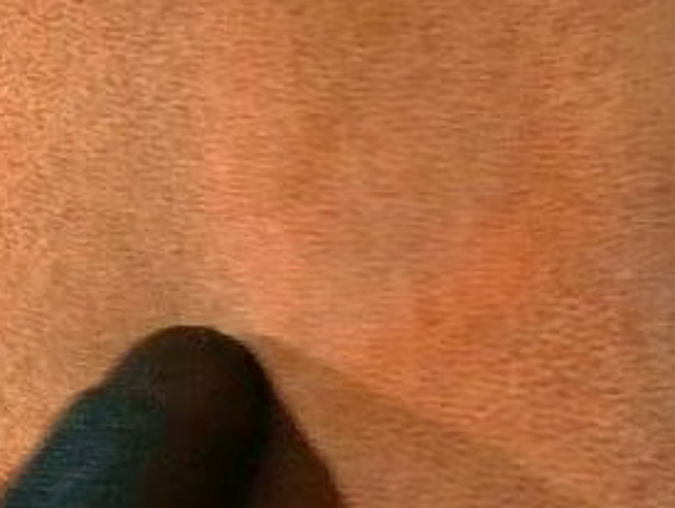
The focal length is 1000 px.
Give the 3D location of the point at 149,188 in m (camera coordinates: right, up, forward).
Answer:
(-0.020, 0.007, 0.107)

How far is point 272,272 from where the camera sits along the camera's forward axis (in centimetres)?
10.2

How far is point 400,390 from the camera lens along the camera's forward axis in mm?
98

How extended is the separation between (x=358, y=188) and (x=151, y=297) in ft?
0.089

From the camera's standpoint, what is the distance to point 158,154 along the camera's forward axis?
106mm

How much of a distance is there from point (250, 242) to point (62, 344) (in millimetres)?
26

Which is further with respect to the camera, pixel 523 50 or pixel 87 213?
pixel 87 213

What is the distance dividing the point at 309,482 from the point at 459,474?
1.6 centimetres

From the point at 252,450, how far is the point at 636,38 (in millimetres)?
53

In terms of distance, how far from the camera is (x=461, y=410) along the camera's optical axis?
0.095 meters

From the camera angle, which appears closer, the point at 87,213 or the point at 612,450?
the point at 612,450

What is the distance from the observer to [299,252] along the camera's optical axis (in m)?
0.100

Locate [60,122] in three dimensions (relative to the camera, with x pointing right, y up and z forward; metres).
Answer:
(-0.030, 0.014, 0.111)

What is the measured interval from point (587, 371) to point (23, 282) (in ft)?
0.208

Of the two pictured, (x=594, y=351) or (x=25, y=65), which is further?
(x=25, y=65)

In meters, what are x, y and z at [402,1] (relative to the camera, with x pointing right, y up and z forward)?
(0.006, 0.023, 0.094)

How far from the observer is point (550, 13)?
90mm

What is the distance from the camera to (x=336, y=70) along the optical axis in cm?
9.7

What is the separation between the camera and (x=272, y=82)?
3.91 inches

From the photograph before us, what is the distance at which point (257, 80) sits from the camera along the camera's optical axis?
0.328ft

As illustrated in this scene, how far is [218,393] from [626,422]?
0.125 ft
